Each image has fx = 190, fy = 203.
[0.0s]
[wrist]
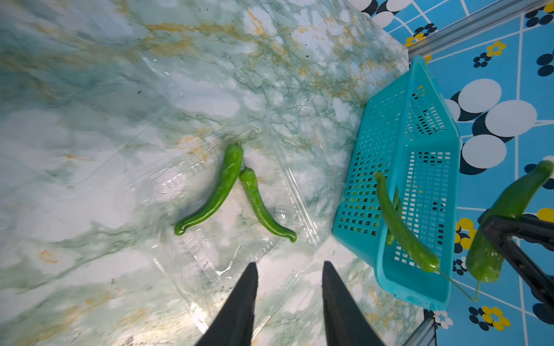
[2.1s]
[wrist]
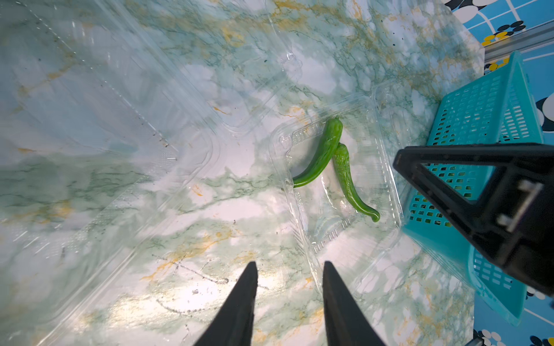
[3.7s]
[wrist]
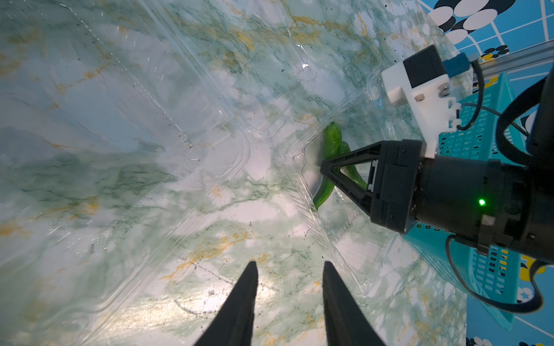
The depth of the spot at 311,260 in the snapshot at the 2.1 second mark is 23.7 cm.
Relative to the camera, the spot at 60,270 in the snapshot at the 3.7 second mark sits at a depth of 12.8 cm.
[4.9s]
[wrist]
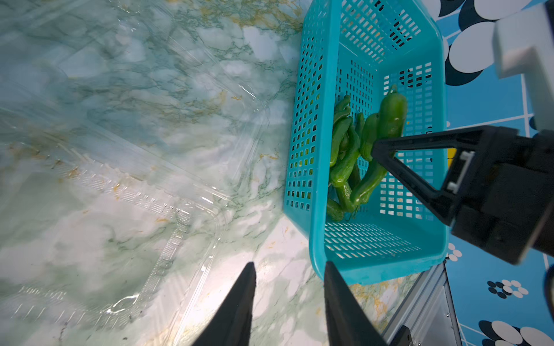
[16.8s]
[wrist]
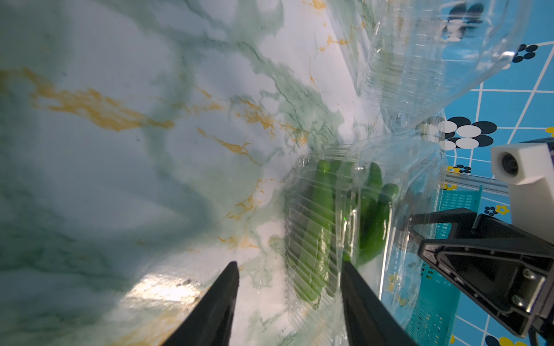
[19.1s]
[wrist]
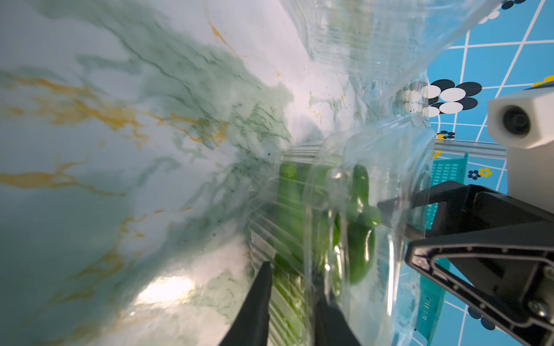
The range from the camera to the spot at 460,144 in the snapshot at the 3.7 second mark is 32.4 cm.
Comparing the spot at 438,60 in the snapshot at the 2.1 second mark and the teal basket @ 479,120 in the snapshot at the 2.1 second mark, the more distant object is the spot at 438,60 in the snapshot at the 2.1 second mark.
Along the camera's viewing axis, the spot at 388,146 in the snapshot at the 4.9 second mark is 16.9 cm out.
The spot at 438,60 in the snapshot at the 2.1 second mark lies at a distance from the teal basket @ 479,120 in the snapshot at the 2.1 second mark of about 16.4 cm.
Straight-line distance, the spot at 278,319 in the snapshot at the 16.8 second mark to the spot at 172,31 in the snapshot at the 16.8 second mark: 20.3 cm.
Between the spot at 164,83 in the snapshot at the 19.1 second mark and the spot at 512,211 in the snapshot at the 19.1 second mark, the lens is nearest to the spot at 164,83 in the snapshot at the 19.1 second mark.
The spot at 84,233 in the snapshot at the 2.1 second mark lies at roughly 14.0 cm from the camera.
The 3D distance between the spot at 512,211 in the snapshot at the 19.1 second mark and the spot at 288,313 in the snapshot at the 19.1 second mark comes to 18.2 cm.
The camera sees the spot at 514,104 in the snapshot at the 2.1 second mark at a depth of 36.0 cm.
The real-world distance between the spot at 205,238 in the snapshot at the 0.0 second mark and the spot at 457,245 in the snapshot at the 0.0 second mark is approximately 61.7 cm.
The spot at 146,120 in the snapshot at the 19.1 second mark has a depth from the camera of 7.4 cm.
